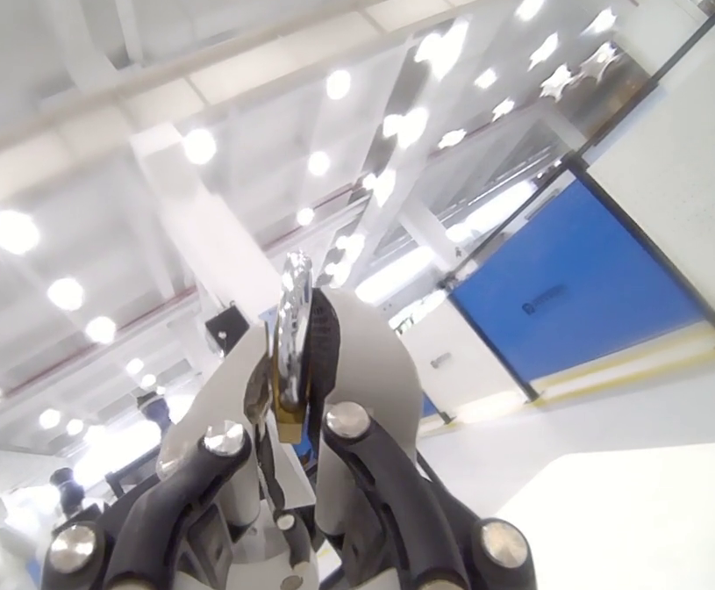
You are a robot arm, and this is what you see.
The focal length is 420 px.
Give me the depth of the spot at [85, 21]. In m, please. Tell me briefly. In this image, the depth of the spot at [85, 21] is roughly 2.794 m.
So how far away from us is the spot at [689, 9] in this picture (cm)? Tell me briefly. The range from the camera to the spot at [689, 9] is 482.7 cm.
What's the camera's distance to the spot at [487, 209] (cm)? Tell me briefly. Looking through the camera, the spot at [487, 209] is about 677.9 cm away.
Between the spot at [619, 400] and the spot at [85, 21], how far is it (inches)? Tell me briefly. Measured point to point, the spot at [85, 21] and the spot at [619, 400] are 161.6 in apart.
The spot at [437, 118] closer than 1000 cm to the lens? Yes
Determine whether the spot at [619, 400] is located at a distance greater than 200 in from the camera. No
